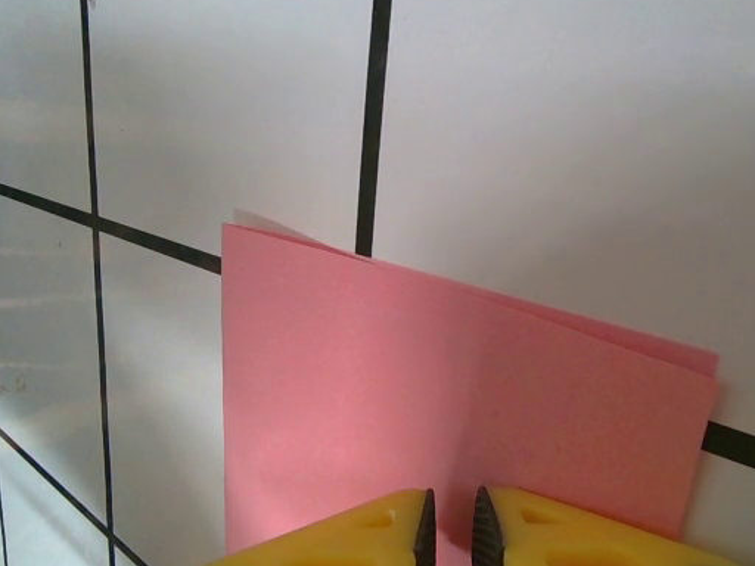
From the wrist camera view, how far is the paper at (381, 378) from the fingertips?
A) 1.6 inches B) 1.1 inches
B
